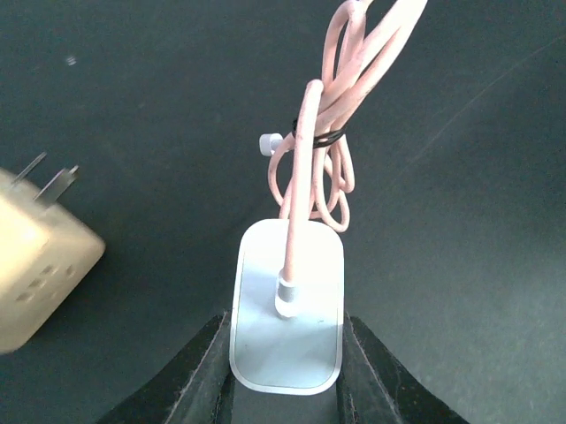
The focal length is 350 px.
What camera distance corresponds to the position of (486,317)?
0.563 feet

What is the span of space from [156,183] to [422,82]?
0.156m

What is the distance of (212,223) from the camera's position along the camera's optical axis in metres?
0.174

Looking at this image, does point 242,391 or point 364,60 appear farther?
point 242,391

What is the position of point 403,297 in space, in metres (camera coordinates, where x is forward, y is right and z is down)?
(0.172, 0.060, 0.041)

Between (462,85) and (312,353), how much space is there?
0.183 metres

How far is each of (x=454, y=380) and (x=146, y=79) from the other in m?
0.221

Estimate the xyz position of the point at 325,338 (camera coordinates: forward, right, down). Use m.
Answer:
(0.085, 0.010, 0.030)

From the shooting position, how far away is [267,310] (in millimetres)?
87

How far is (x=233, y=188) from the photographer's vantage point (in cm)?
17.8

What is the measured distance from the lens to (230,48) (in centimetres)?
19.4

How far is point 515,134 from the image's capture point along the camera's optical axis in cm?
19.2

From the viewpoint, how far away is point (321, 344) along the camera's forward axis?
0.277 ft

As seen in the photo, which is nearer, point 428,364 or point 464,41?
point 428,364

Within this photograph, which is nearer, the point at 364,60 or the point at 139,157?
the point at 364,60

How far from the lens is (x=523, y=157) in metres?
0.190

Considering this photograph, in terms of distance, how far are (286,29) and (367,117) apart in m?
0.070

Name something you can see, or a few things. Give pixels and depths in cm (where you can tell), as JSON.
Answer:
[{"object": "pink cable", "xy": [305, 159]}, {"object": "beige adapter", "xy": [35, 256], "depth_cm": 11.9}, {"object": "white plug", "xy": [266, 354], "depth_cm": 8.4}]
